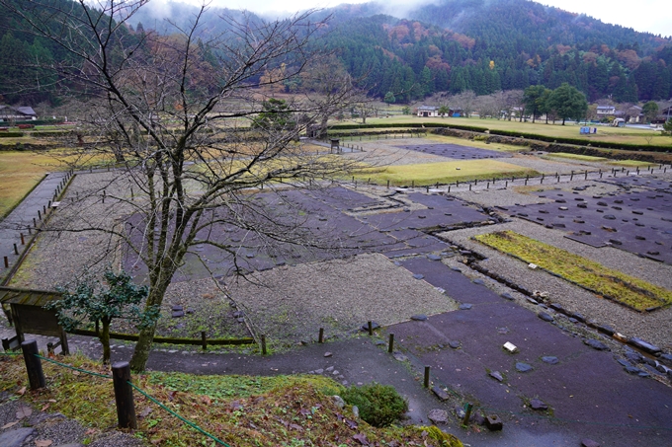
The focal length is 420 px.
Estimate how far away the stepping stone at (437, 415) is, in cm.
764.5
